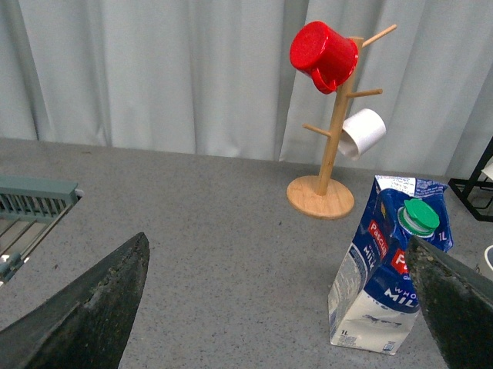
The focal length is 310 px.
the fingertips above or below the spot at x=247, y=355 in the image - Above
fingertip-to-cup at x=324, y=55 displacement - Right: 0.092 meters, up: 0.019 meters and forward: 0.349 meters
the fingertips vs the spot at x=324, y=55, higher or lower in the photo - Lower
